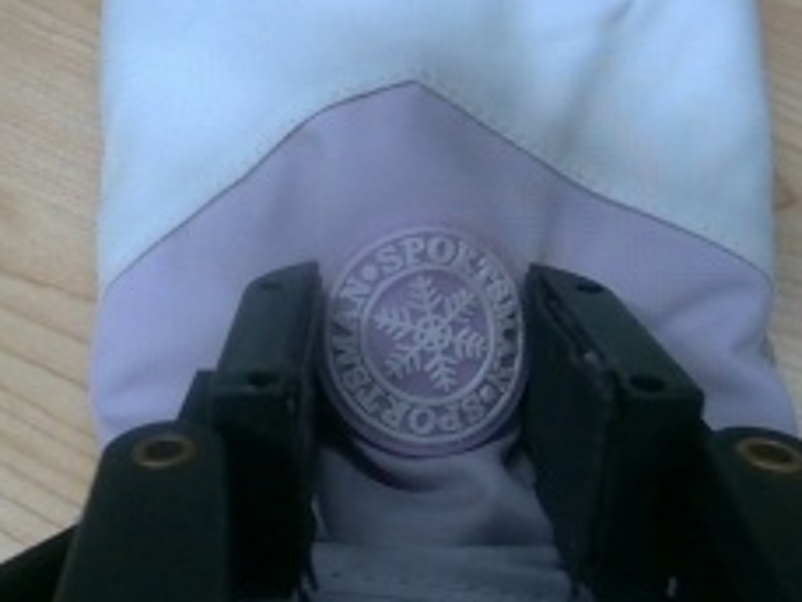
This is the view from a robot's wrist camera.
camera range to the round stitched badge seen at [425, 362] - 10 cm
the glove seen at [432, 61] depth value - 11 cm
